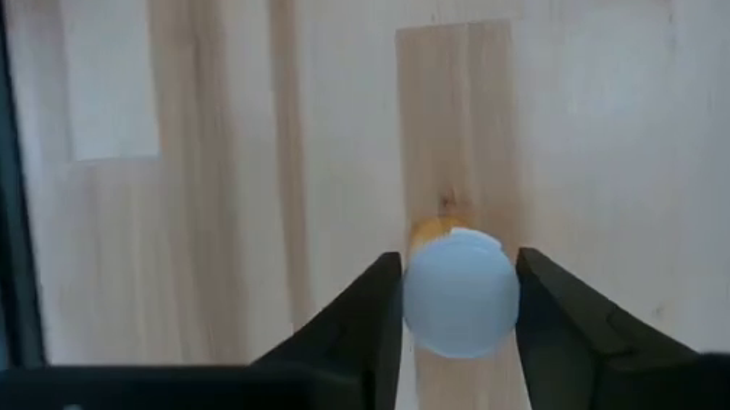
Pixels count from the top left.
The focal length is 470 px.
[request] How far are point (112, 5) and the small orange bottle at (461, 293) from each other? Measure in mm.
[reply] Roughly 161 millimetres
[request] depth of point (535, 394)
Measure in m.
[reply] Roughly 0.084 metres
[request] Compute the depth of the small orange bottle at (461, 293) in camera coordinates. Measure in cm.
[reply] Roughly 9.8 centimetres
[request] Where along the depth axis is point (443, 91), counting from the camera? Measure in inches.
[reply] Roughly 6.1 inches
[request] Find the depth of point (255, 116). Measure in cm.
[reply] Roughly 16.8 centimetres
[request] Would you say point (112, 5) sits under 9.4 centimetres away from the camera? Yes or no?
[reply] No
